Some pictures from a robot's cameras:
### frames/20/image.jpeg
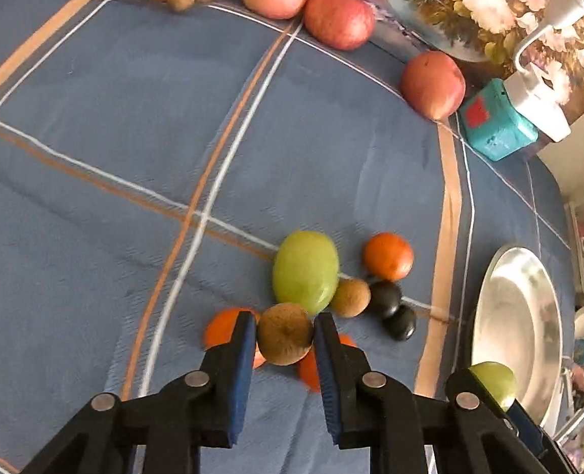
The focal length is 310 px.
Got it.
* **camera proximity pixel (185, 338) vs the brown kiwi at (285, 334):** the brown kiwi at (285, 334)
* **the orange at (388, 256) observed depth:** 21 cm
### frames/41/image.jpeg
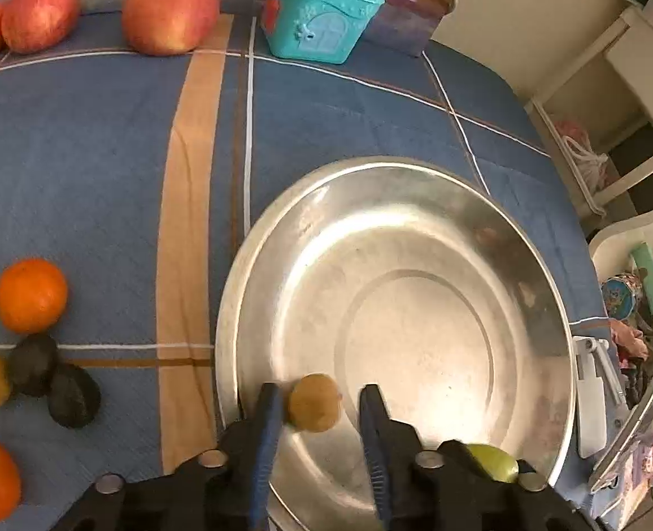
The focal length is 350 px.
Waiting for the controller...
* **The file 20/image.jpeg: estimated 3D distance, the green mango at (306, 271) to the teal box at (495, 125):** 32 cm
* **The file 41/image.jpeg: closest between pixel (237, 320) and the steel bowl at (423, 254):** pixel (237, 320)
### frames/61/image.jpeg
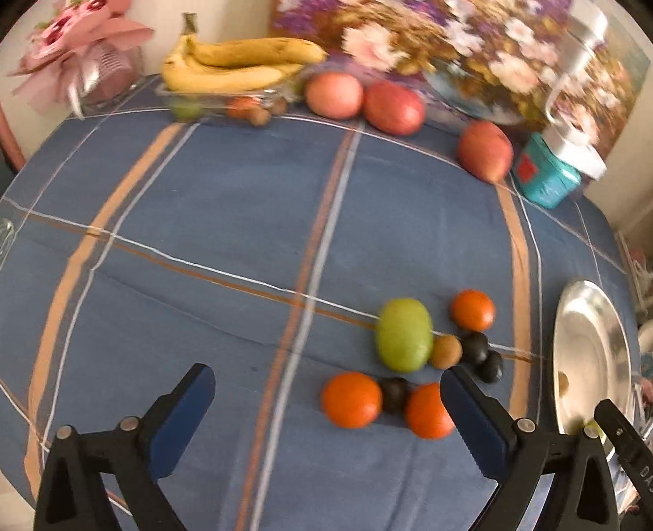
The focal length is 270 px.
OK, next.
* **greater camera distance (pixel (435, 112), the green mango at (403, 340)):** pixel (435, 112)
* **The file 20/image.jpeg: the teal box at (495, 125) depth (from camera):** 31 cm
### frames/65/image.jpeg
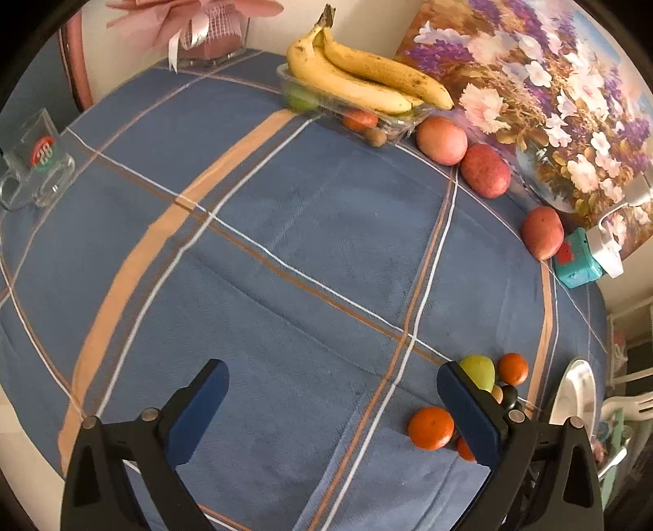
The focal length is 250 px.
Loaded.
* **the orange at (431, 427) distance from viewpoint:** 16 cm
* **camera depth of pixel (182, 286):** 17 cm
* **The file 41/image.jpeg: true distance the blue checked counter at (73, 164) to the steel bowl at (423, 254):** 22 cm
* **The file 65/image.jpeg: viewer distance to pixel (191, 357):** 16 cm
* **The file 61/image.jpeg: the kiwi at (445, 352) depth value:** 17 cm
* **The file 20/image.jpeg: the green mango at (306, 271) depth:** 17 cm
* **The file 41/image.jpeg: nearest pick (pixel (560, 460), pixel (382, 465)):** pixel (382, 465)
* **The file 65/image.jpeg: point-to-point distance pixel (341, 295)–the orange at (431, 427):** 13 cm
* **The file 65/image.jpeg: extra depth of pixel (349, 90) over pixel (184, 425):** 15 cm
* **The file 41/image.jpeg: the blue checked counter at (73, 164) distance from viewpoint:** 15 cm
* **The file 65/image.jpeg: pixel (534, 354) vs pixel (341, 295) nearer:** pixel (341, 295)
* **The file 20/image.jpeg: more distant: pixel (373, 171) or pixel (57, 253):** pixel (373, 171)
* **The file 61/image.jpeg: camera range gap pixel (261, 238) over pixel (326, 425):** 6 cm
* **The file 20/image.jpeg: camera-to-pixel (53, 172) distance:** 16 cm
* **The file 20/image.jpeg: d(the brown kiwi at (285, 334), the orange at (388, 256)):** 11 cm
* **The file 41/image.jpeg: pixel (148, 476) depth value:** 12 cm
